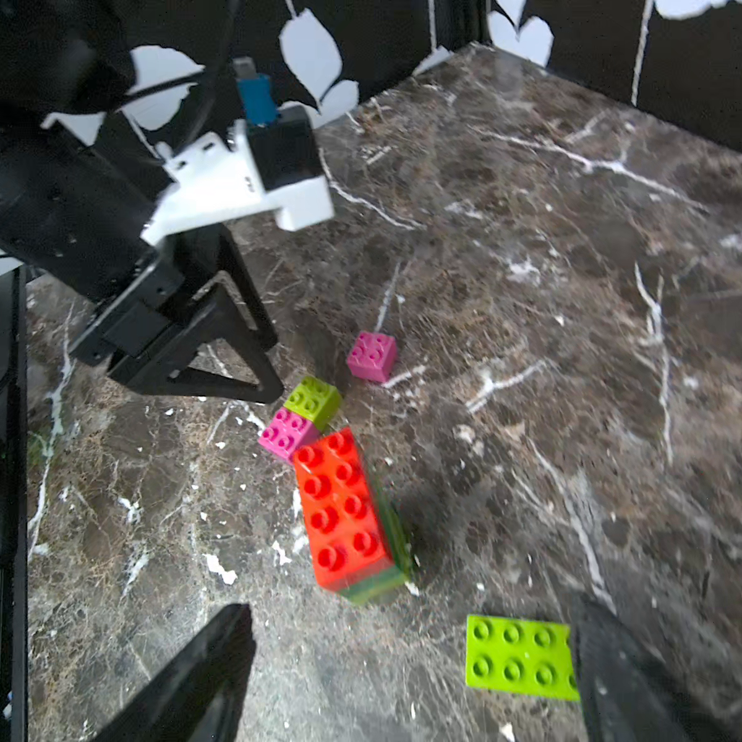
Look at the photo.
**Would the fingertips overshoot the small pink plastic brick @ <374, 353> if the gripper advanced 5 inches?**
no

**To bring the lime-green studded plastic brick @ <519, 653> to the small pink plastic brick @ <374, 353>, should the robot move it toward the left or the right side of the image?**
left

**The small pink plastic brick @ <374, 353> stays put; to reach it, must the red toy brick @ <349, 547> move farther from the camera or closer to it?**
farther

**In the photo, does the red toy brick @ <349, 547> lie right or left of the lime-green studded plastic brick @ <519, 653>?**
left

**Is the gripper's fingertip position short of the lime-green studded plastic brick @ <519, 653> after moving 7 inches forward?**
no

